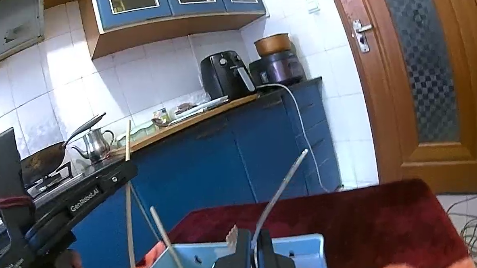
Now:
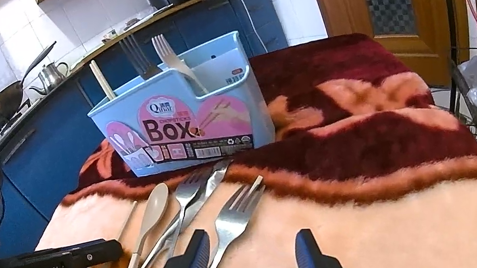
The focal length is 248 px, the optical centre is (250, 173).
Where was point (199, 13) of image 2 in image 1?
[253, 111]
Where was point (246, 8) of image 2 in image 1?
[298, 108]
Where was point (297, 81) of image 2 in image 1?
[360, 255]
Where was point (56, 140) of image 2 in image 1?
[94, 220]
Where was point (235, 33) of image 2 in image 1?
[321, 243]
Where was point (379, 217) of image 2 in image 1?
out of view
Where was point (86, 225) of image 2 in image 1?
out of view
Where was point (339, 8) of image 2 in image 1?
[387, 114]
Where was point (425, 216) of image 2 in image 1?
out of view
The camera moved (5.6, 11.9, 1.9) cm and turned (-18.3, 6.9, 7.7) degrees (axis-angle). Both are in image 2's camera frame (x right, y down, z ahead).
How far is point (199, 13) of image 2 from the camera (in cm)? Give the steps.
Same point in image 1: (253, 111)
Lens distortion: too large to triangulate
Depth by eye ≈ 92.0 cm
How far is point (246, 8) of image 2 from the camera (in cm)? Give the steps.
Same point in image 1: (298, 108)
Lens distortion: too large to triangulate
Depth by eye ≈ 112.0 cm
